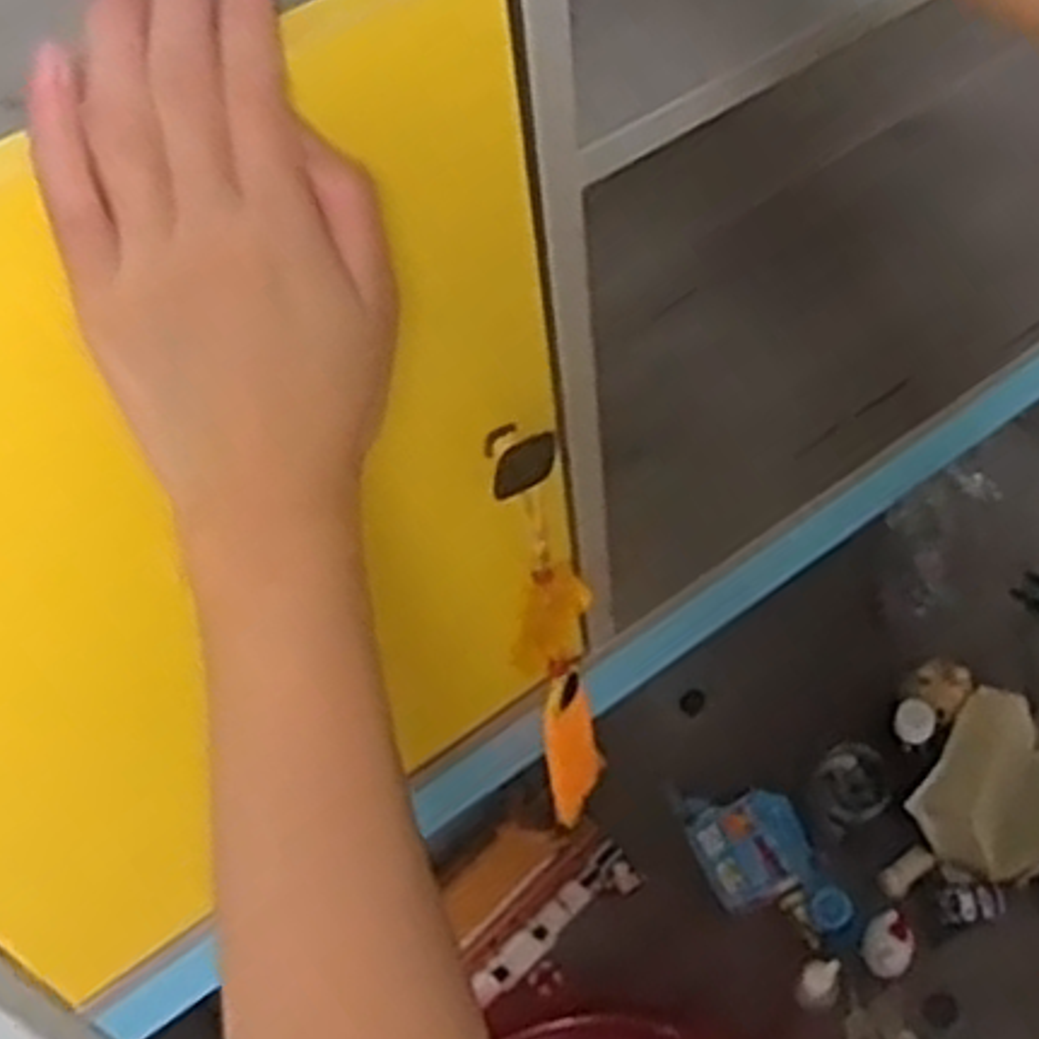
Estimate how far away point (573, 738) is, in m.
0.75
